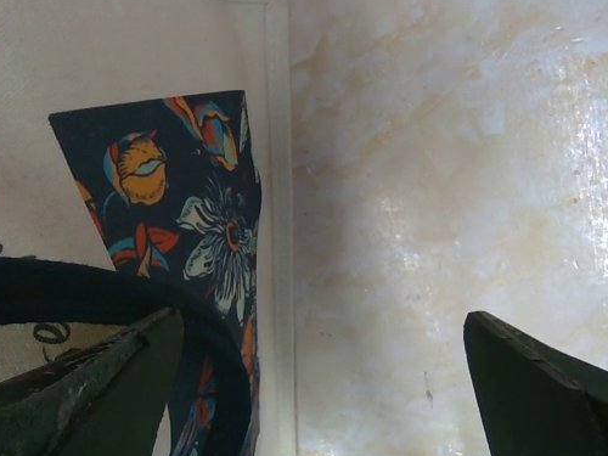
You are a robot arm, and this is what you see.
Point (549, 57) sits 22.4 cm from the camera.
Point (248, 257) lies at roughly 25.9 cm from the camera.
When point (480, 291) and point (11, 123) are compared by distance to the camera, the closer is point (11, 123).
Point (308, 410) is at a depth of 33.5 cm.
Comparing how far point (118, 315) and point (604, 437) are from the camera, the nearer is point (604, 437).
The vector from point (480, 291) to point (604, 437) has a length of 20.4 cm.
